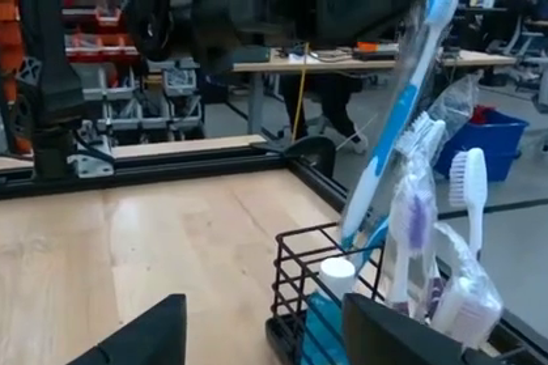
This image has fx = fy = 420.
Query: Along the gripper's pointing direction, would the blue toothbrush seen at (398, 118) lie beyond a 70 millimeters advance? Reply YES or NO.
Result: YES
Query: What's the image-vertical offset of the blue toothbrush seen at (398, 118) from the gripper's line in the wrist camera? Use millimetres.
Result: 36 up
Query: Where is the blue toothbrush seen at (398, 118) left-right relative to the gripper fingers, and how far? Use millimetres.
Result: 86 to the right
